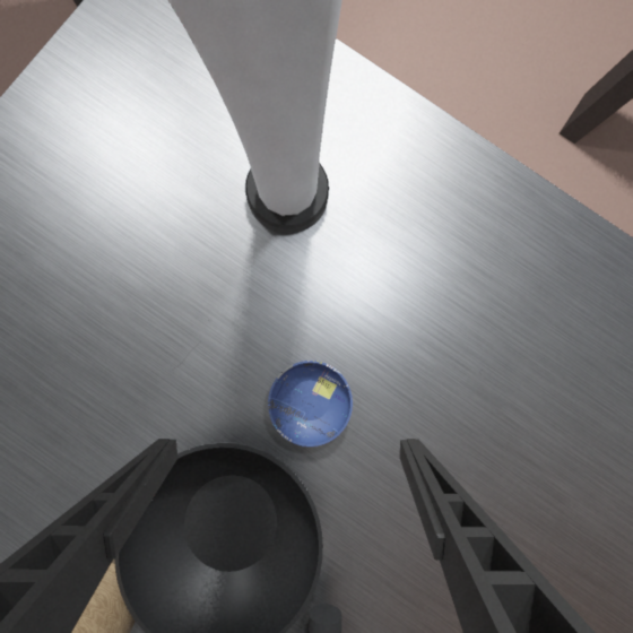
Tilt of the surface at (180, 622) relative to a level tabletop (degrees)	61
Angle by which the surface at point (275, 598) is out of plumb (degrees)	38
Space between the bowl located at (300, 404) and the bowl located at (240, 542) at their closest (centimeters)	2.3
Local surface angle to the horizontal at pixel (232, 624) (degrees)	55
